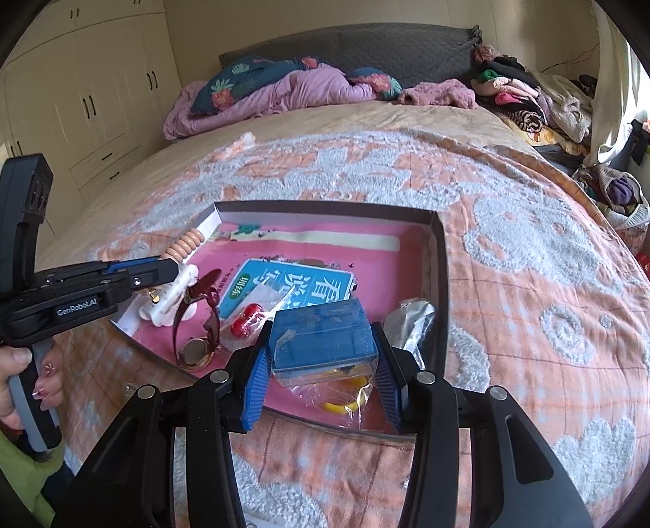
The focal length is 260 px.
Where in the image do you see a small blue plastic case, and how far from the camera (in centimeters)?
[322, 339], 10.3 centimeters

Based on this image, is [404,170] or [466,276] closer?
[466,276]

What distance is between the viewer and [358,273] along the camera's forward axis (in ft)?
0.817

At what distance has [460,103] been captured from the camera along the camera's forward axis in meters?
0.951

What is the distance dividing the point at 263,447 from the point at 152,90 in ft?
9.677

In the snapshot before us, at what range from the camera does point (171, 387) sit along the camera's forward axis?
175mm

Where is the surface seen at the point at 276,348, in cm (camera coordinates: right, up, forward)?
(-2.1, -3.6, 10.2)

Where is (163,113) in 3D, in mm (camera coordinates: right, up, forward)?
(-1668, 1567, 1897)

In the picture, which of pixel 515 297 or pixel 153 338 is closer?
pixel 515 297

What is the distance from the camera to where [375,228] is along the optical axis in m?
0.288

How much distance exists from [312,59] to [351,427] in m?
1.930

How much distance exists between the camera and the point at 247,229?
336 millimetres

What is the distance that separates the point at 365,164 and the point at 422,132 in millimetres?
244

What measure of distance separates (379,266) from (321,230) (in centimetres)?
9.1

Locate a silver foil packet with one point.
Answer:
(408,320)

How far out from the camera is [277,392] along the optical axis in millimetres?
167

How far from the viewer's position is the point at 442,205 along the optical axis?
325 mm

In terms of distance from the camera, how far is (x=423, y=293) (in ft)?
0.719

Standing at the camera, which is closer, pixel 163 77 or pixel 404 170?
pixel 404 170

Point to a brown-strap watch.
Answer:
(200,341)
